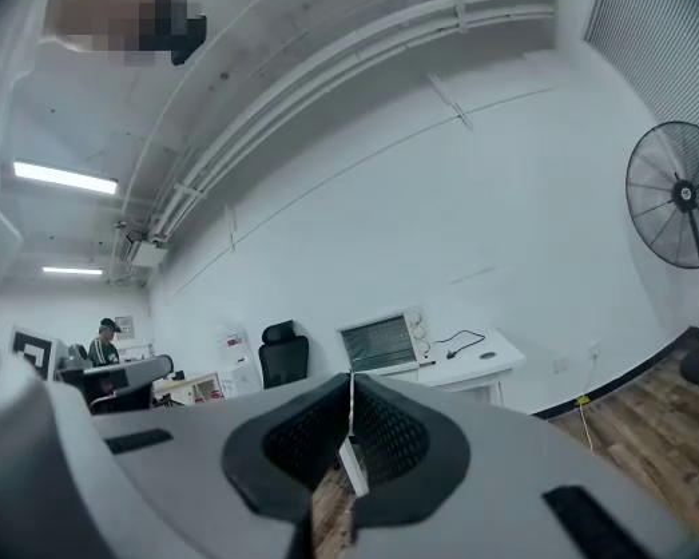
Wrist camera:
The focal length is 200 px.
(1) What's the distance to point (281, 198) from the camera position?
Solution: 1791 millimetres
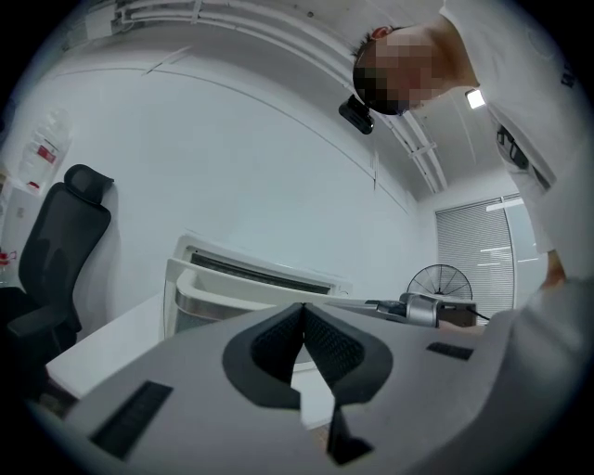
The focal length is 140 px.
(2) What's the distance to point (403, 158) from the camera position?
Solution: 1770 millimetres
